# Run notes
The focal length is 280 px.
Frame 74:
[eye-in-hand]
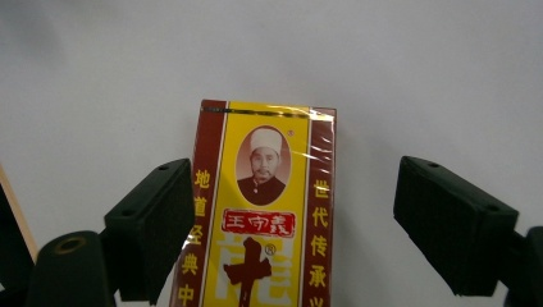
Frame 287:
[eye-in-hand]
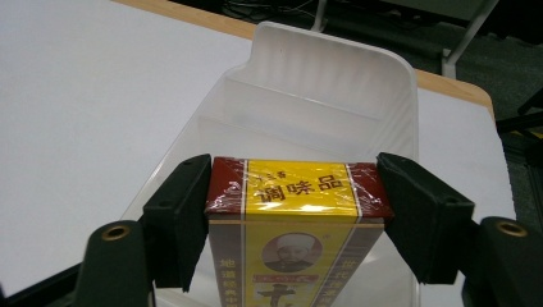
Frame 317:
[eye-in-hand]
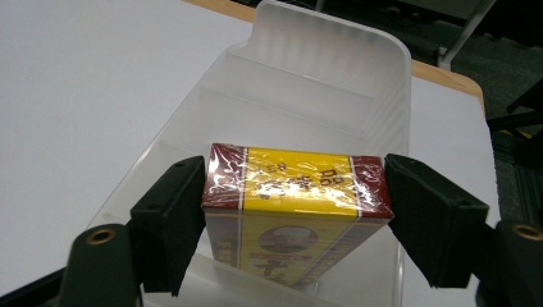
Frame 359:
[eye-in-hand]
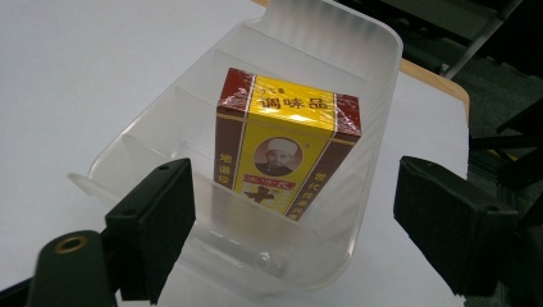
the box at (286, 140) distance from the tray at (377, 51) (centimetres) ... 18.6
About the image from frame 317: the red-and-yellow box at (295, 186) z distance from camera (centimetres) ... 7.5
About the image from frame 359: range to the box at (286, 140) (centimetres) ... 11.7
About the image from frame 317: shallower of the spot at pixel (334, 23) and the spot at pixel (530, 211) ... spot at pixel (334, 23)
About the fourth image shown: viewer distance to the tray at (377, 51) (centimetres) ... 25.4
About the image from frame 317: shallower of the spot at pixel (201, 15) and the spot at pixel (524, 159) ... spot at pixel (201, 15)
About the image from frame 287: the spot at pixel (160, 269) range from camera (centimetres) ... 6.5
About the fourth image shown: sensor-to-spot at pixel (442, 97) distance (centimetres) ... 36.1
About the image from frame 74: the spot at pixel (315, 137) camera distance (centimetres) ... 11.5
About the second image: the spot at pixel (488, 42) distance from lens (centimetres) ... 177.2
